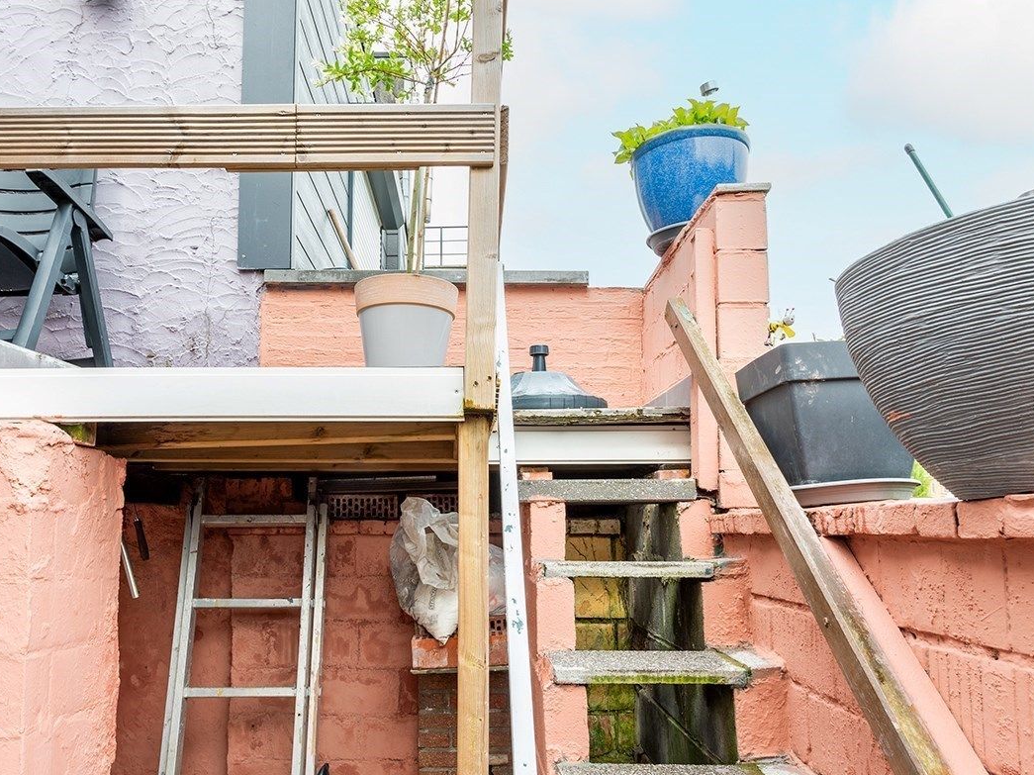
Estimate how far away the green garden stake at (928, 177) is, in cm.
137.7
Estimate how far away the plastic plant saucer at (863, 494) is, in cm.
200.6
